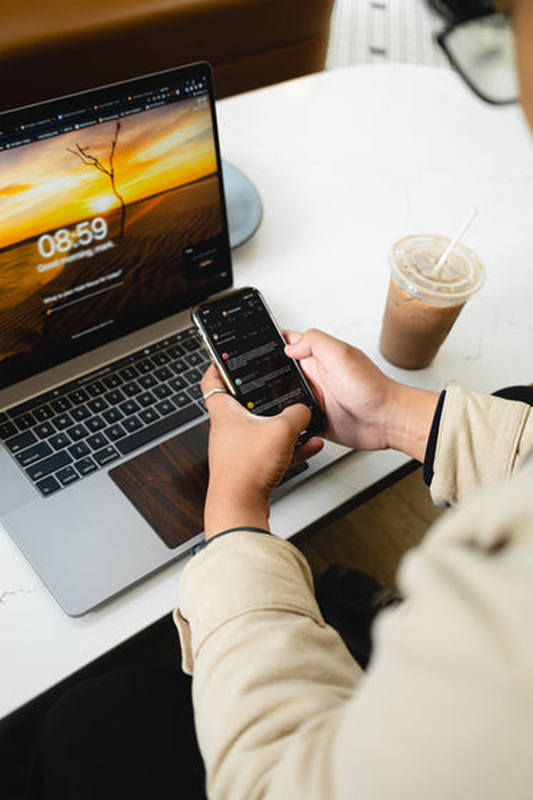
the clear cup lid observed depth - 78 centimeters
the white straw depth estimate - 75 centimeters
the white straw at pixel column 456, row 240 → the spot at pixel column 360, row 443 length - 20 centimeters
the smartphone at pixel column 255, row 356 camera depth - 76 centimeters
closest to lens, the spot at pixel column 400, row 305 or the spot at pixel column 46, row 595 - the spot at pixel column 46, row 595
